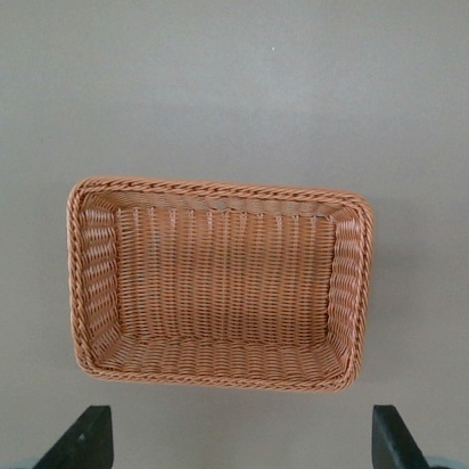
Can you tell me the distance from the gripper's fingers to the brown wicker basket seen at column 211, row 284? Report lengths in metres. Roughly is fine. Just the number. 0.41
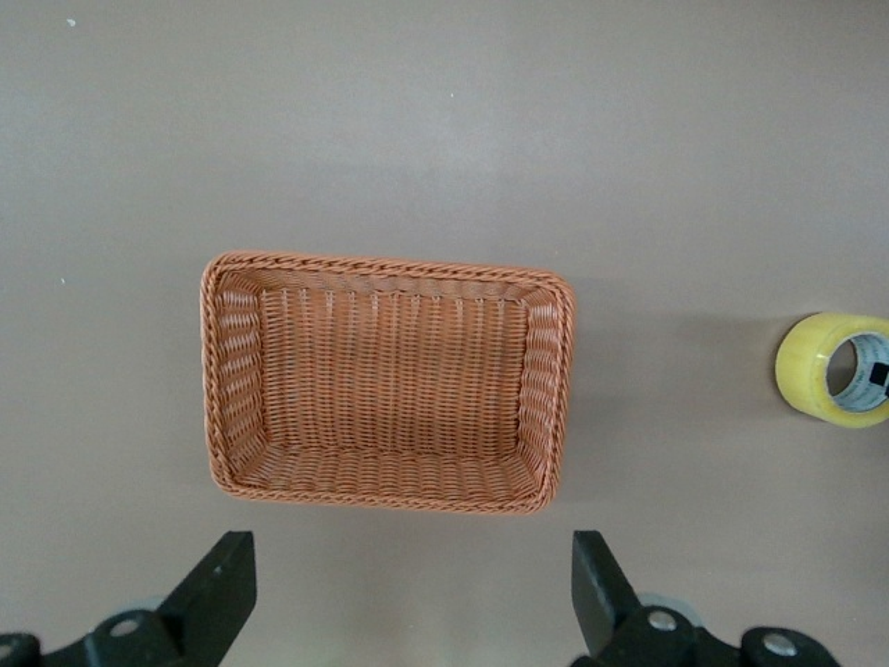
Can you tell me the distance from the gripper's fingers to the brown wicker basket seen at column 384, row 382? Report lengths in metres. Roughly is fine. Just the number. 0.41
